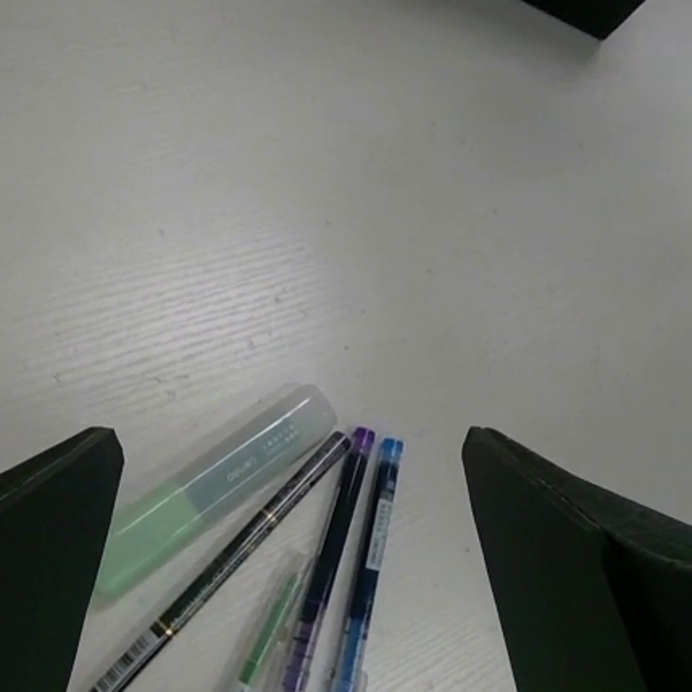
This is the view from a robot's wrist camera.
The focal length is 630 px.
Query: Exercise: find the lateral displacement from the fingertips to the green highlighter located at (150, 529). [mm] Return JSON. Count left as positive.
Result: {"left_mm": 58}
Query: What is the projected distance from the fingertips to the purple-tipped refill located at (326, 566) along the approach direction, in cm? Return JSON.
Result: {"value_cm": 2}
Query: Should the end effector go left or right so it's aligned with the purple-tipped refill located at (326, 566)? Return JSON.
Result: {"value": "right"}
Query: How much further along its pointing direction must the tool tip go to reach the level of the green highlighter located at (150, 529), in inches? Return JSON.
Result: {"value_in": 1}
